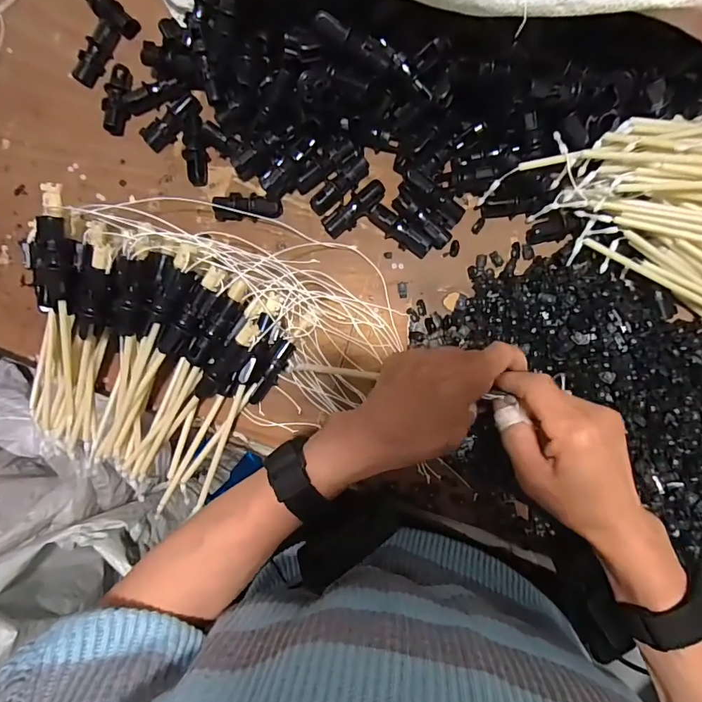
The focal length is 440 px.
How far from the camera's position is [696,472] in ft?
1.172

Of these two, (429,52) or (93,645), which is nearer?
(93,645)

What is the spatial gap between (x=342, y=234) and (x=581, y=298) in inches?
8.95

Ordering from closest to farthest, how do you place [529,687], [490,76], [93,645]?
1. [529,687]
2. [93,645]
3. [490,76]

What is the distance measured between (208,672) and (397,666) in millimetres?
91

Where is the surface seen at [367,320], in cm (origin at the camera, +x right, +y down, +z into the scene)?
(1.6, -3.0, 42.4)

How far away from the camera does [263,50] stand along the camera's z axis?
40.7cm

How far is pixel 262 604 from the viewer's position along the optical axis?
0.904 feet

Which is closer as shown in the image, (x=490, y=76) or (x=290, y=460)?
(x=290, y=460)

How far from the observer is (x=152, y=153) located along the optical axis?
462 mm

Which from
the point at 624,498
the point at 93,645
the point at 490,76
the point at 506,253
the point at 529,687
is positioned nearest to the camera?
the point at 529,687

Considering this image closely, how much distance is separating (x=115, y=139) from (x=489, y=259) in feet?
1.325

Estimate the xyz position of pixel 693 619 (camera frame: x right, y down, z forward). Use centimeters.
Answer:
(20.2, 15.9, 25.6)

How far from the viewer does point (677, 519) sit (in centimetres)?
36.0

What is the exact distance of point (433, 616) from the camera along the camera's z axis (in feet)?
0.819

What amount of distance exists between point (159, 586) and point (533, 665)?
0.216m

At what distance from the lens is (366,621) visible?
0.231m

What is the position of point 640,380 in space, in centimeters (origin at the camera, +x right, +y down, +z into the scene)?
(24.2, 2.5, 36.6)

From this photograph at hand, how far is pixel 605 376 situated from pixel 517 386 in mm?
121

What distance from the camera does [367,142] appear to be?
17.02 inches

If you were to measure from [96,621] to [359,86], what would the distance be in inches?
16.48

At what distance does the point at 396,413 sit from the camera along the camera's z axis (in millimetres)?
276

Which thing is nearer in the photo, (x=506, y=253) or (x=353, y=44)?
(x=353, y=44)
